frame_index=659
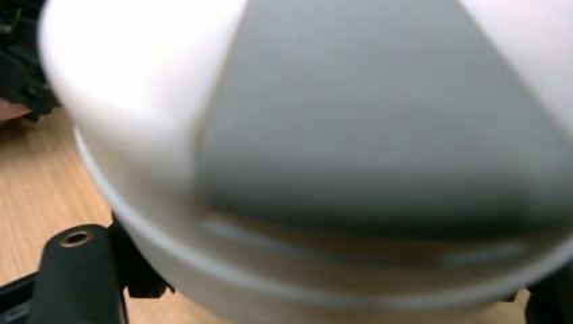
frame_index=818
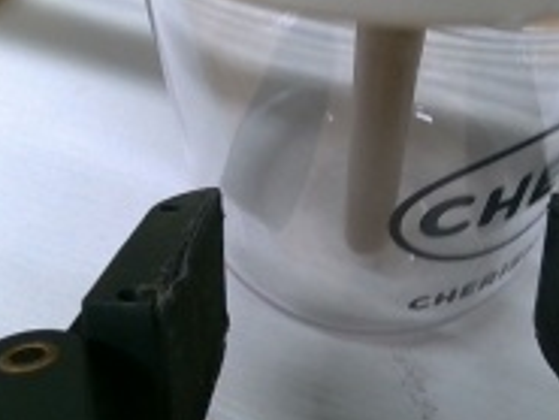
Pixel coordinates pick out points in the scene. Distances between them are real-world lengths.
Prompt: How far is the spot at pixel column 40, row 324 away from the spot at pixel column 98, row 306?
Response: about 7.3 cm

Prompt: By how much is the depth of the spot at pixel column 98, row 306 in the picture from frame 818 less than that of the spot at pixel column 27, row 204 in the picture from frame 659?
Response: 12.1 cm

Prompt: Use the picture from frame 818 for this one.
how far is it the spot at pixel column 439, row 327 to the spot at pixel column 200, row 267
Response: about 6.4 cm

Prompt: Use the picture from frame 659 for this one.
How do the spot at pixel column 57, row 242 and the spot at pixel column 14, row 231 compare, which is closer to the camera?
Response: the spot at pixel column 57, row 242

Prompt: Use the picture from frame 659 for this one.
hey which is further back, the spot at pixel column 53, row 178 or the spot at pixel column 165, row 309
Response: the spot at pixel column 53, row 178

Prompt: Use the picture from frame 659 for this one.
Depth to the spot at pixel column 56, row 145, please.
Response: about 23.0 cm

